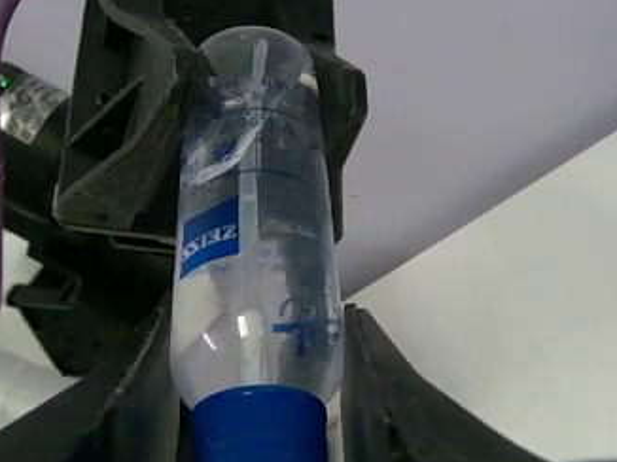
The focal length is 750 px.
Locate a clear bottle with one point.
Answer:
(258, 245)

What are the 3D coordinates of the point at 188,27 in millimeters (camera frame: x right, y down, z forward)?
(-41, -70, 257)

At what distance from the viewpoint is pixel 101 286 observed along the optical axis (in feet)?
1.119

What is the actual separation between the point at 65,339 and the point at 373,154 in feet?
1.344

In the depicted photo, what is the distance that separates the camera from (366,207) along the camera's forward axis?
73.7 centimetres

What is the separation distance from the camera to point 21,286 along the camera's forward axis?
35.4 centimetres

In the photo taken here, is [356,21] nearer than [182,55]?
No

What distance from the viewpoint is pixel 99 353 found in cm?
35.5

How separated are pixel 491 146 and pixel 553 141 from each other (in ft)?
0.187

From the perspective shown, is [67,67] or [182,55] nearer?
[182,55]

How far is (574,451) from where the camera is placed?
0.449 metres

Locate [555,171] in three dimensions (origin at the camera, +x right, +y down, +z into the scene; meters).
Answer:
(0.219, -0.053, 0.669)

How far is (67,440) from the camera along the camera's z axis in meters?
0.083

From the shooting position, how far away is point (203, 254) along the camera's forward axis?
0.132 m

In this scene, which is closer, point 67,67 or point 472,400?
point 472,400

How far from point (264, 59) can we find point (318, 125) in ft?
0.063

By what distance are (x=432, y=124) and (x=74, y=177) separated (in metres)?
0.511

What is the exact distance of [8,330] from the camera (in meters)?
0.382
